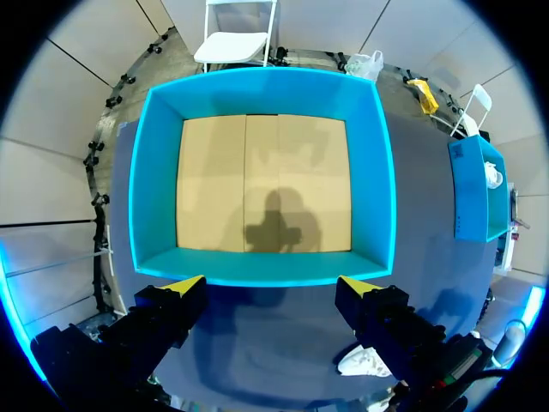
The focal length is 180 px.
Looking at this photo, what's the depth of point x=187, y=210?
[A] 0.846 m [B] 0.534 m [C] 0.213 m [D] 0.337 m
D

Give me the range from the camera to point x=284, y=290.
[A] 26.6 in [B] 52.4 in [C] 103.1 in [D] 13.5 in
D

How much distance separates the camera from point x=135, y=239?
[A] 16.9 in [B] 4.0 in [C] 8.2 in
C

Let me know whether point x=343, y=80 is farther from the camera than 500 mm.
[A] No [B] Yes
A

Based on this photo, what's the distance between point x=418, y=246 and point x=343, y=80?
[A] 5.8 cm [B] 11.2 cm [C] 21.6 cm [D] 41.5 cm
D

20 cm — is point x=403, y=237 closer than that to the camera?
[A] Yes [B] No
B

